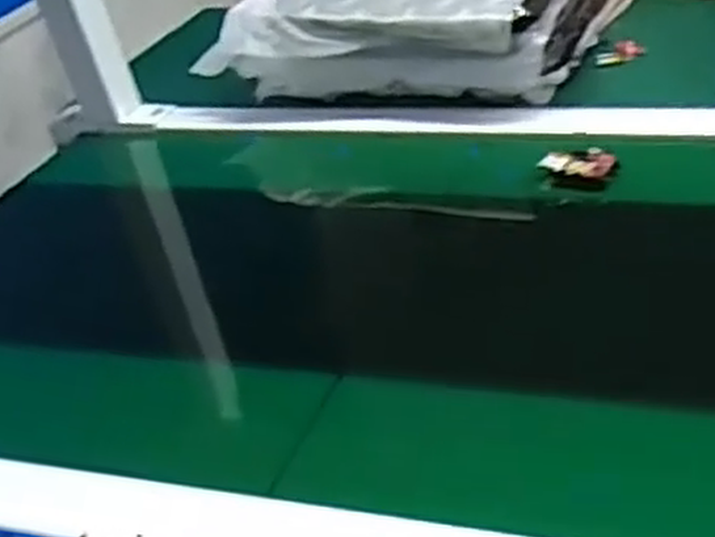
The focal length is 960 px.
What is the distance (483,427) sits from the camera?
0.566 m

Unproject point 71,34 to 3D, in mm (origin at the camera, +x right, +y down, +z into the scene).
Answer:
(-249, -206, 876)

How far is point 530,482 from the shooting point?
1.844 feet

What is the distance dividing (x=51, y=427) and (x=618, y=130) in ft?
1.750

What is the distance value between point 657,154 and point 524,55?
137 millimetres

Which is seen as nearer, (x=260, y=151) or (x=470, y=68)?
(x=470, y=68)

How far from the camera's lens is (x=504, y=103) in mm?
814

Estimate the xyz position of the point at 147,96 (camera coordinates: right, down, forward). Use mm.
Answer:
(-197, -164, 939)

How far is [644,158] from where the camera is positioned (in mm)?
713

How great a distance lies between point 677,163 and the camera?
70.6cm

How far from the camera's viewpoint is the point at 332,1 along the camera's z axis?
2.697ft

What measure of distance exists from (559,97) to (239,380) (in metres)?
0.487

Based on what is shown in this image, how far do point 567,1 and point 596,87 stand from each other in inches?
3.10

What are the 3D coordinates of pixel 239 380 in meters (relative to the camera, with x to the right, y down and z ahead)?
(-0.126, 0.121, 1.082)

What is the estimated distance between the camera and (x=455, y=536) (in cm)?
45.9

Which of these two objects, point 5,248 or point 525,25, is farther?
point 5,248

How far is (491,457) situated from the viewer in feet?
1.853

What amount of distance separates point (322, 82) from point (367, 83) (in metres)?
0.043

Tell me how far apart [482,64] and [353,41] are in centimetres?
10.8

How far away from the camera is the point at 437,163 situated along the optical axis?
0.802 metres
